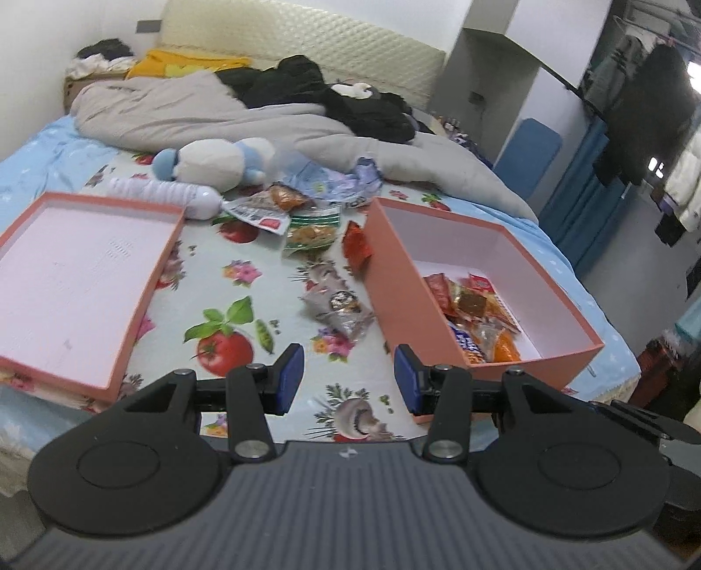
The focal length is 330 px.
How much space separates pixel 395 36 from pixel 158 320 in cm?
213.2

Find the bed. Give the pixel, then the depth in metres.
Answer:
[244, 307], 0.426 metres

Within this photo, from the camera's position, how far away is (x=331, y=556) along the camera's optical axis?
0.034 m

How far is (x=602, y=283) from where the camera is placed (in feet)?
6.553

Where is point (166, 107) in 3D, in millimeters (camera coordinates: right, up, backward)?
(-557, 507, -780)

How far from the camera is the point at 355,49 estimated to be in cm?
170.2

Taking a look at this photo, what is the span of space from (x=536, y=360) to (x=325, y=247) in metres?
0.401

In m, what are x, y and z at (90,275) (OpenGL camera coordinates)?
(-0.373, 0.001, -0.359)

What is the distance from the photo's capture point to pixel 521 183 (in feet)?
5.794

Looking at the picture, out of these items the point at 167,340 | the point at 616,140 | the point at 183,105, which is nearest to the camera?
the point at 167,340

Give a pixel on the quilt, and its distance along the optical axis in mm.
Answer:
(197,113), 751 mm

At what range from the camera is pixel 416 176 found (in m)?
0.920

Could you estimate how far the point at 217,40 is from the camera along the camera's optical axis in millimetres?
1465

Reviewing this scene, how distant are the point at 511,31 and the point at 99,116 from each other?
6.617ft

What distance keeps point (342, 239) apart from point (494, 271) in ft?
1.097

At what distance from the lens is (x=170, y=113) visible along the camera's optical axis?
0.735 metres

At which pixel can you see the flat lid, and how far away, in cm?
[75, 285], 33.5 cm

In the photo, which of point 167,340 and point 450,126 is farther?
point 450,126

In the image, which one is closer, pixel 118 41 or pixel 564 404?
pixel 564 404

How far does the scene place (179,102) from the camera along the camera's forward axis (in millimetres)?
828
